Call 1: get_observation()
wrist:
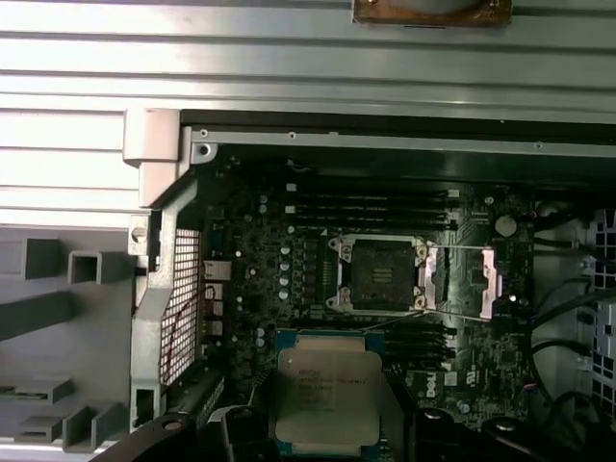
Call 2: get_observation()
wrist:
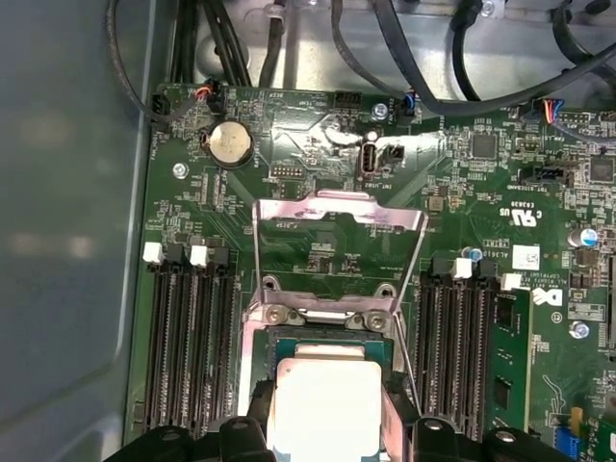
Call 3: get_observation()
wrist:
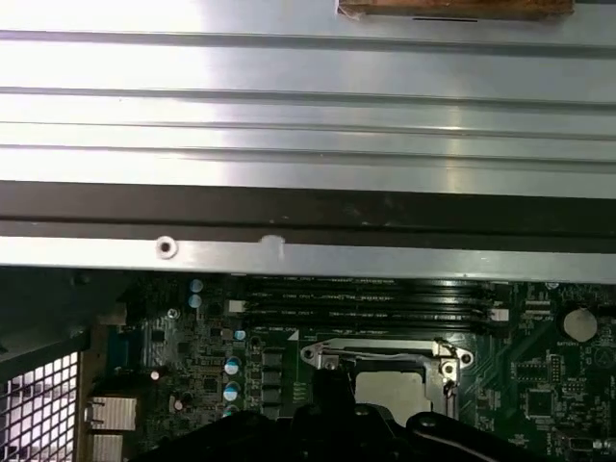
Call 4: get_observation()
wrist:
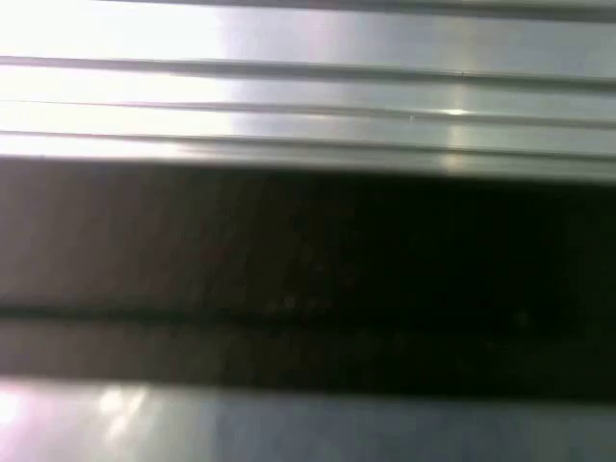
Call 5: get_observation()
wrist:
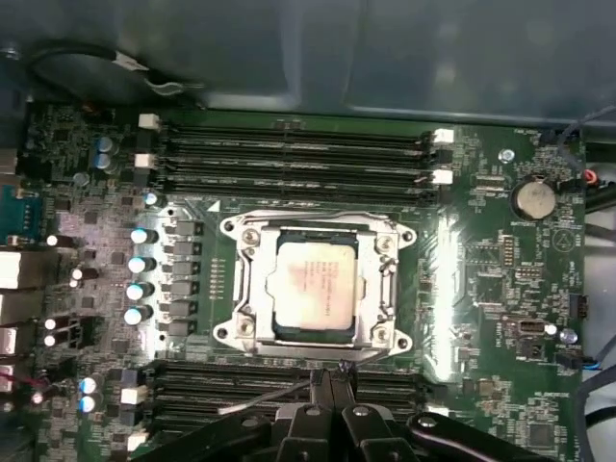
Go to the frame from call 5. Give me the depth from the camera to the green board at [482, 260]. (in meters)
0.203 m
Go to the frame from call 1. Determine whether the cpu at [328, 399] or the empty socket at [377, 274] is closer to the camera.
the cpu
